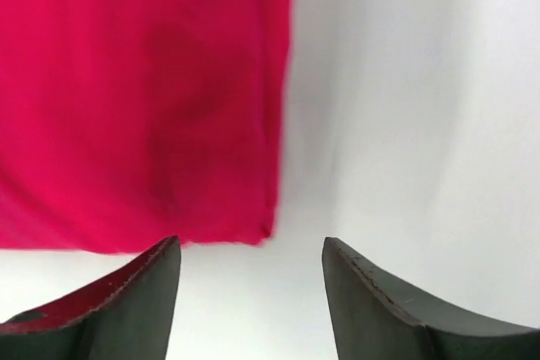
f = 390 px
end effector tip to the red cloth at <107, 92> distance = 0.085 m
